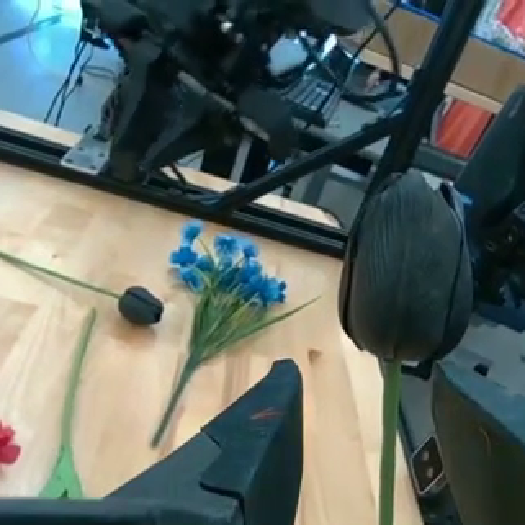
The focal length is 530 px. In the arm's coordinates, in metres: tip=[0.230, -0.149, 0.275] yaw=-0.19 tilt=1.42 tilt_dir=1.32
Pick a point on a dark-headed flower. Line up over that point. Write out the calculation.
Dark-headed flower: at (406, 269)
Spot straight below the gripper: below the image
Gap right in the image ~ 0.004 m
Gap up in the image ~ 0.024 m
Image right, in the arm's axes = (cos(yaw), sin(yaw)) = (cos(-0.19), sin(-0.19)) = (0.982, -0.189)
Image up, in the arm's axes = (-sin(yaw), cos(yaw)) = (0.189, 0.982)
Move = gap right * image right + gap up * image up = 0.004 * (0.982, -0.189) + 0.024 * (0.189, 0.982) = (0.008, 0.023) m
Goal = tip + move = (0.230, -0.149) + (0.008, 0.023) = (0.238, -0.126) m
Distance to move = sqrt(0.008**2 + 0.023**2) = 0.024 m
Lined up already (within 0.02 m)? 0.024 >= 0.02, so no
